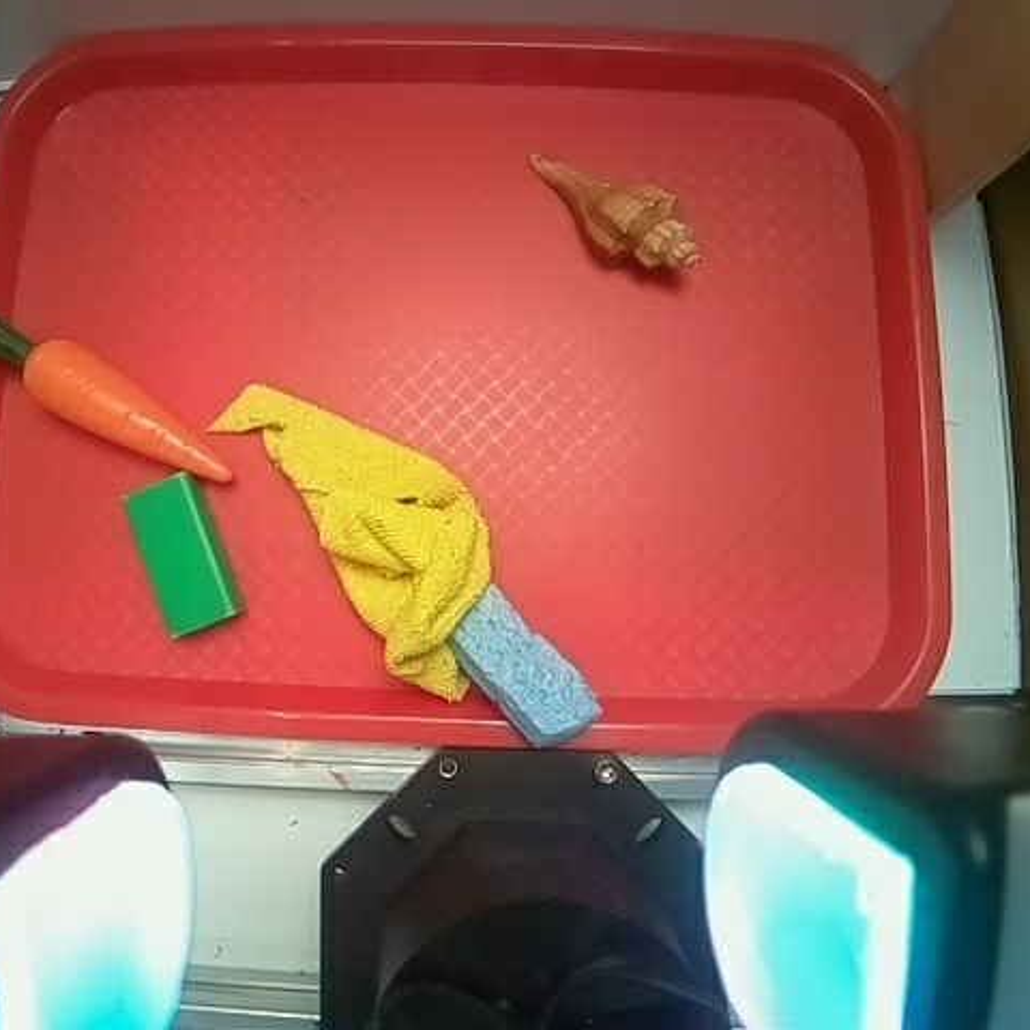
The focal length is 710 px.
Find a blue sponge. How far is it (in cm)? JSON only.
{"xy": [524, 670], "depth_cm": 24.8}
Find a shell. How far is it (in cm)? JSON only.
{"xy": [621, 213], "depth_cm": 27.5}
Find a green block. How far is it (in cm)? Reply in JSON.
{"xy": [183, 556], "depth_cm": 26.9}
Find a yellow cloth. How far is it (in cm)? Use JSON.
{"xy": [380, 526], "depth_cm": 25.3}
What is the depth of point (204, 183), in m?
0.30
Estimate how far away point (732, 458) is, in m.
0.29
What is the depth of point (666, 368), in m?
0.29
